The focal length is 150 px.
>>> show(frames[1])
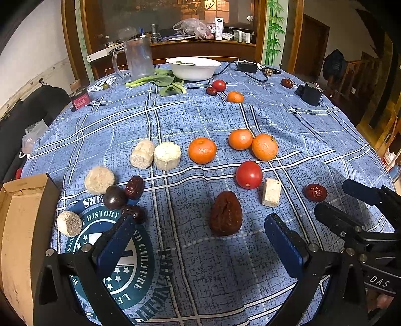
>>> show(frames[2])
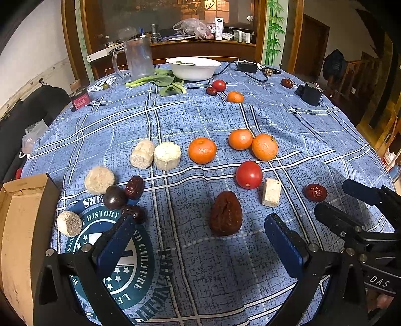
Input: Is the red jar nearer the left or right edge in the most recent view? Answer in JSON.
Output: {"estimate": "left"}
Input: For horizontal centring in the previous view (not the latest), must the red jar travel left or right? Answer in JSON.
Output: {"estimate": "right"}
